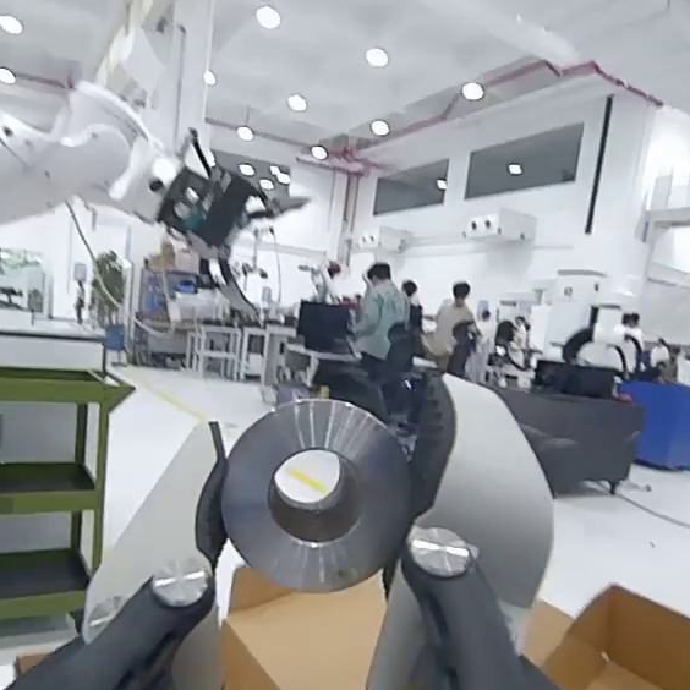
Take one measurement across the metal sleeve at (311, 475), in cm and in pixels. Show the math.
Physical size ~ 3.8 cm
Edges: (294, 404), (339, 590)
Size in the image = sqrt((339 - 294)**2 + (590 - 404)**2) = 191 px
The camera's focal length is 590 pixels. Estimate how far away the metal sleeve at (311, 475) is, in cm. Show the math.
Distance from the camera = focal length * physical size / size in the image = 590 * 3.8 / 191 = 11.7 cm
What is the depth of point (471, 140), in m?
6.75
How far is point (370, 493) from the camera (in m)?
0.12
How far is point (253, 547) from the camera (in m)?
0.12
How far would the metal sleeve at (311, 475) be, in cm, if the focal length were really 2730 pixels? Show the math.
Distance from the camera = focal length * physical size / size in the image = 2730 * 3.8 / 191 = 54.3 cm
